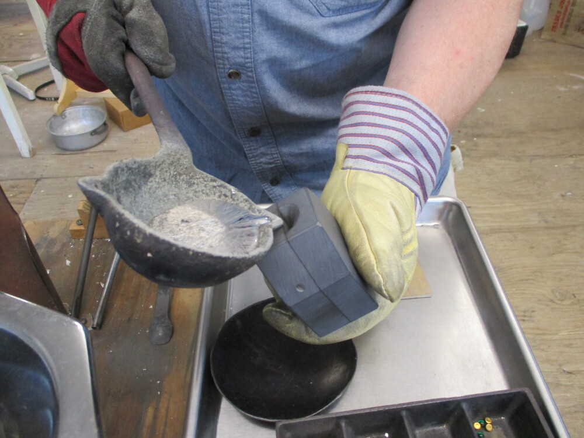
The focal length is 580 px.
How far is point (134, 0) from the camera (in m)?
0.577
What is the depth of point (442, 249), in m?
0.714
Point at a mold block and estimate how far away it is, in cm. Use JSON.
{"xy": [315, 266], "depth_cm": 45.6}
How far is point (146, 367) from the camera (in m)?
0.625
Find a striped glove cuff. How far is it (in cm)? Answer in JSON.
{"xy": [393, 138], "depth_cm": 53.7}
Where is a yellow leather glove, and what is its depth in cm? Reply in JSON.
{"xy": [377, 197], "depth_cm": 52.2}
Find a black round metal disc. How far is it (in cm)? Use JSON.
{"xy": [277, 369], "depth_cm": 56.3}
